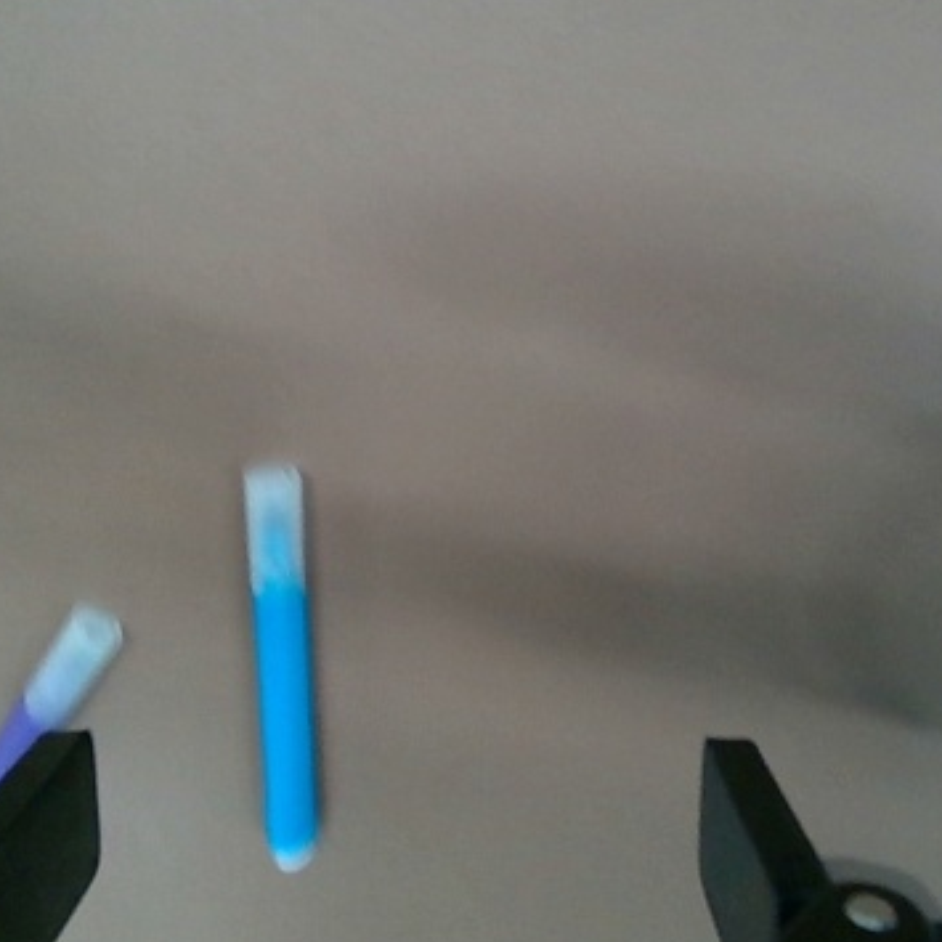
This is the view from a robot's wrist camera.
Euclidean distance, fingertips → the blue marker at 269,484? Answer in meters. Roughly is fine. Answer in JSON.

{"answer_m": 0.13}

